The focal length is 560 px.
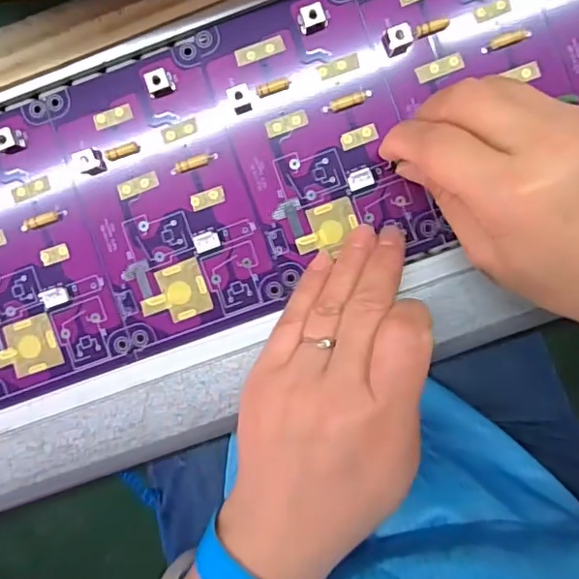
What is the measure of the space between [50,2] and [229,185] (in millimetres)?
124

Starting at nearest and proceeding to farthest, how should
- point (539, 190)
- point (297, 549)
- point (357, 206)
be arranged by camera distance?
point (539, 190) < point (297, 549) < point (357, 206)

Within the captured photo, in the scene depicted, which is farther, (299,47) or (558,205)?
(299,47)

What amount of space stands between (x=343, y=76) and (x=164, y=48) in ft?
0.30

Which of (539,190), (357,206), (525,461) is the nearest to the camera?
(539,190)

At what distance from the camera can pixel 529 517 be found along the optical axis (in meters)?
0.40

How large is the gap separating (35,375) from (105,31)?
0.589ft

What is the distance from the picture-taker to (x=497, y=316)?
0.28 m

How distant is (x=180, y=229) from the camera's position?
0.28 metres

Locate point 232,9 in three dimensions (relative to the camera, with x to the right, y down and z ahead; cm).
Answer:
(-2.8, -14.0, 26.3)

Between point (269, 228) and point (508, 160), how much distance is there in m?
0.12

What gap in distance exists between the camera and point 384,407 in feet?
0.76

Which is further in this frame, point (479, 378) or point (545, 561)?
point (479, 378)

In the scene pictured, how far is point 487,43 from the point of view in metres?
0.27

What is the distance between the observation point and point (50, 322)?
289 millimetres

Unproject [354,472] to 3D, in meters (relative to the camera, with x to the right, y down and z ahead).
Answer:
(0.025, 0.071, 0.236)

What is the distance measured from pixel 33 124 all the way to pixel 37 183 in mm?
31

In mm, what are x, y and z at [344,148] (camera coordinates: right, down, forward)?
(27, -72, 277)

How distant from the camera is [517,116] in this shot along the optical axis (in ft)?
0.69

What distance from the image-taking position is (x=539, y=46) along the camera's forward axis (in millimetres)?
270

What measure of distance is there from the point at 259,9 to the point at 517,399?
0.37 meters

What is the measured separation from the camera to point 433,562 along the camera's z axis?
0.28 m

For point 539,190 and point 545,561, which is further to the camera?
point 545,561
